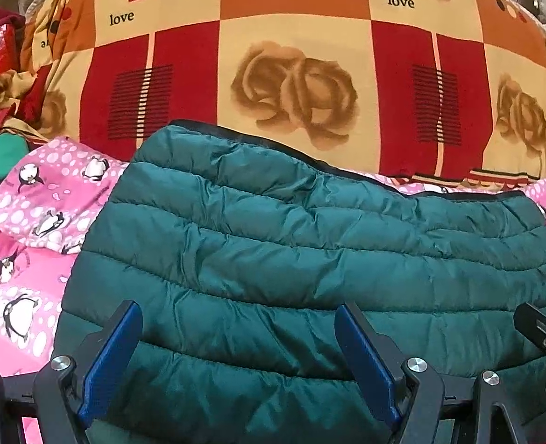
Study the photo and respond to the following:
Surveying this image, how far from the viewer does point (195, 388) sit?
112mm

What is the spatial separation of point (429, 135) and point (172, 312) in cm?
48.2

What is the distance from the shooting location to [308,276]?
159 mm

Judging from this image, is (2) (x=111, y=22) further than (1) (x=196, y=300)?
Yes

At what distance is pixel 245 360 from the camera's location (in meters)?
0.126

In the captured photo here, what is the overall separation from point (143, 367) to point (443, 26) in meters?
0.646

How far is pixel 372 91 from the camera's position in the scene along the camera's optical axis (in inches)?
16.64

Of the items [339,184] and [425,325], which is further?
[339,184]

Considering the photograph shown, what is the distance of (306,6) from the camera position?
1.268 ft

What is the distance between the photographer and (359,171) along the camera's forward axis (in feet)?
1.444

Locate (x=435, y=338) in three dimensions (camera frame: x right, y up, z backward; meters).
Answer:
(0.091, -0.061, -0.131)

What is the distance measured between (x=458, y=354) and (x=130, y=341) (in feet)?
0.545

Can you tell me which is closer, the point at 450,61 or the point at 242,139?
the point at 242,139

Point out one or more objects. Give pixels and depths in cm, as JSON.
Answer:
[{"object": "dark green quilted puffer jacket", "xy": [288, 255], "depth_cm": 17.0}, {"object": "bulky quilt", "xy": [288, 45], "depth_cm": 40.8}]

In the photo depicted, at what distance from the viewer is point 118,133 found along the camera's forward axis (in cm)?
43.5

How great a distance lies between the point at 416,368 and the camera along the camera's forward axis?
0.241 ft

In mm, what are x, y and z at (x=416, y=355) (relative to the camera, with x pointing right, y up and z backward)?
(77, -67, -125)

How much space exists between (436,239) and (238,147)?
16.6 cm
